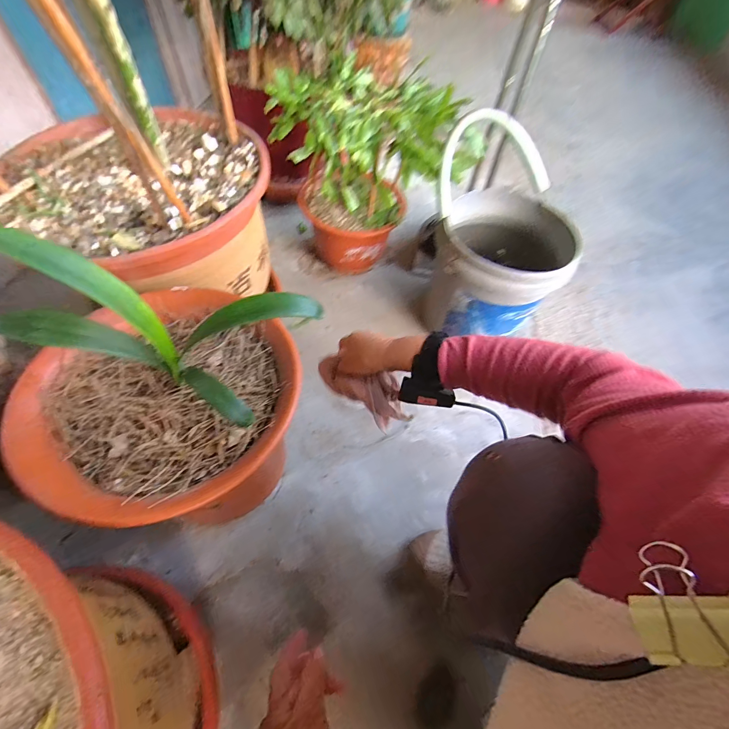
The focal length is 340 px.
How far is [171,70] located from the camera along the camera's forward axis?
4.220 feet

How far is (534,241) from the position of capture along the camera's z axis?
740 mm

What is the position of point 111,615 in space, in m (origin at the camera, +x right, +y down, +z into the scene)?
(-0.237, 0.234, 0.322)

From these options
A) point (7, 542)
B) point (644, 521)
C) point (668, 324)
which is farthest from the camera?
point (668, 324)

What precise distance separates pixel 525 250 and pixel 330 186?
44.5 centimetres

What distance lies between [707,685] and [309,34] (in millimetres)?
1013

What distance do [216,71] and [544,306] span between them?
88.9 cm

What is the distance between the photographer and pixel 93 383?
39.0 cm

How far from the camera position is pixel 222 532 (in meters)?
0.580

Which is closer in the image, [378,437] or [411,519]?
[411,519]

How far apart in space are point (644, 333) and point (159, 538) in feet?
3.954

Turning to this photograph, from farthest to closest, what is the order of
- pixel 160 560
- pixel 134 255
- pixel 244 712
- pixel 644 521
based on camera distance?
pixel 160 560 > pixel 244 712 > pixel 134 255 > pixel 644 521

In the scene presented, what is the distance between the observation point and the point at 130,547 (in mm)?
554

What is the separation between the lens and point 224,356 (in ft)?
1.411

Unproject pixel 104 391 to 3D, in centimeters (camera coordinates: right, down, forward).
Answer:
(-29.4, 3.0, 39.0)

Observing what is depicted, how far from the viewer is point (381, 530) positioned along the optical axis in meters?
0.595

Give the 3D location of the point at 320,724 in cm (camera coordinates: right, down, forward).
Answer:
(-3.8, 31.2, 29.9)

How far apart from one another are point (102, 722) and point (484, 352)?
39.3cm

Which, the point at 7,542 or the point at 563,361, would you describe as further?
the point at 563,361

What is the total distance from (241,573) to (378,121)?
808 mm

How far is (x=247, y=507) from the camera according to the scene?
60.3 centimetres

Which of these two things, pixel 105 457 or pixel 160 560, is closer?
pixel 105 457

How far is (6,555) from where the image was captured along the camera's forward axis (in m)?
0.233
